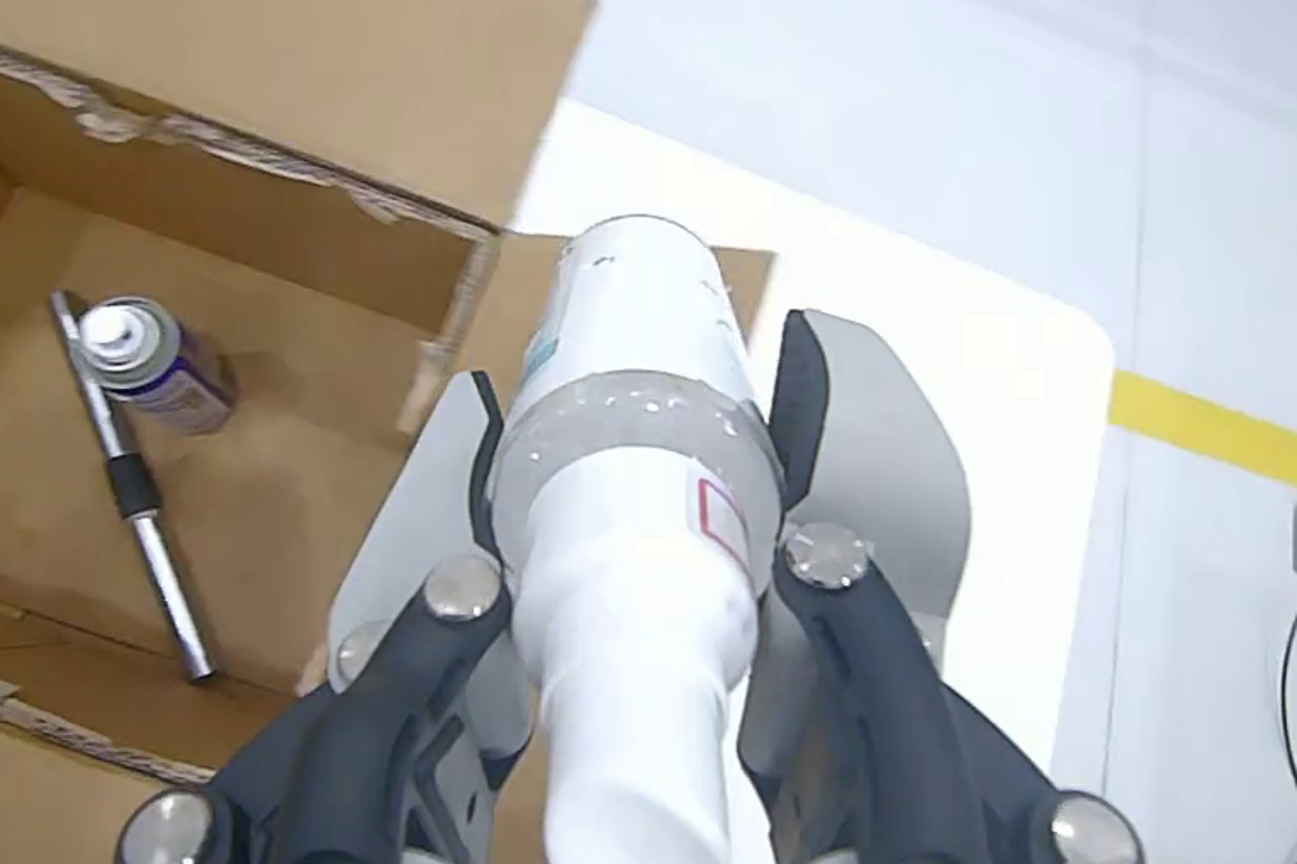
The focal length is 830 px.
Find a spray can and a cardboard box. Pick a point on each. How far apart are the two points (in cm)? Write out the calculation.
Spray can: at (143, 359), depth ≈ 36.0 cm
Cardboard box: at (106, 53), depth ≈ 33.1 cm
Difference across the image ≈ 12.7 cm
Depth difference = 36.0 − 33.1 = 2.9 cm
Total distance = √(difference across the image² + depth difference²) = √(12.7² + 2.9²) = 13.0 cm
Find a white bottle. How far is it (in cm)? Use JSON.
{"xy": [634, 464], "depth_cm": 9.5}
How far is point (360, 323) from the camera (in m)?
0.475
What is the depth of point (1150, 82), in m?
1.555
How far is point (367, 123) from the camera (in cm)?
34.2
